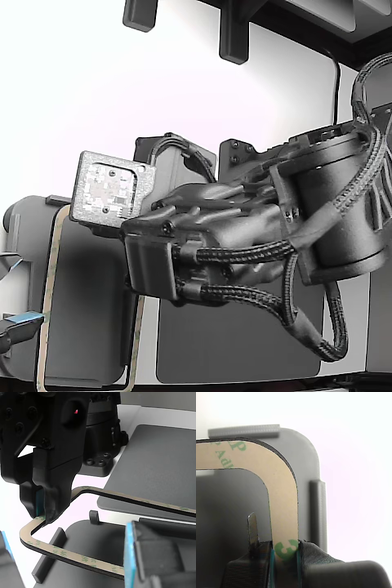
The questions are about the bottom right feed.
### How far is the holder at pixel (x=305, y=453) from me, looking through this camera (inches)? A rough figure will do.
~9 in.

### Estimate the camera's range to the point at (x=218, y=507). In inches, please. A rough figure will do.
~9 in.

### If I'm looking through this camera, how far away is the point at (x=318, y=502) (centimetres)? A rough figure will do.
~21 cm.

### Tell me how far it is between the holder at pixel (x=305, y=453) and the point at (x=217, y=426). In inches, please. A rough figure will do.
~4 in.

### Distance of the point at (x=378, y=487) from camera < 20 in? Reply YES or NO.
YES.

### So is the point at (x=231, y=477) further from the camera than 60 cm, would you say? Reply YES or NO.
NO.

